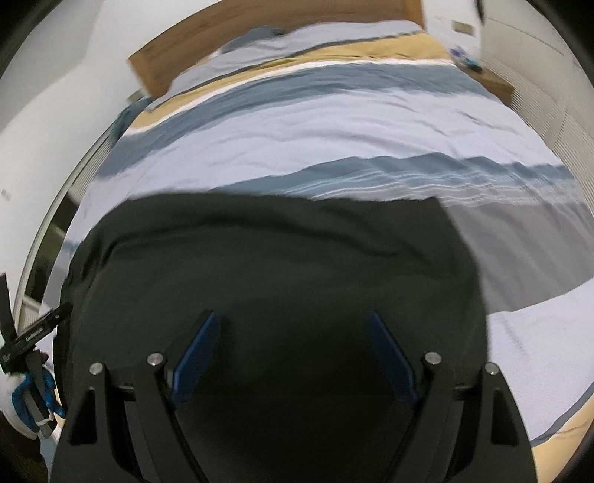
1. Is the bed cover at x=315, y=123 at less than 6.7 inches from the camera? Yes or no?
no
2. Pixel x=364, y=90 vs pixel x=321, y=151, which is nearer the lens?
pixel x=321, y=151
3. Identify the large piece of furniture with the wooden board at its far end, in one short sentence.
It is a bed.
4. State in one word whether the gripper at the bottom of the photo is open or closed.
Open
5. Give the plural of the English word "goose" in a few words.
The plural is "geese".
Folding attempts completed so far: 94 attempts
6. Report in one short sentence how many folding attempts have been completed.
94 folding attempts have been completed.
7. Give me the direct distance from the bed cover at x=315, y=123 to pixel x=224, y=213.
14.4 inches
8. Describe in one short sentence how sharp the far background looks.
The far background looks slightly soft and blurry.
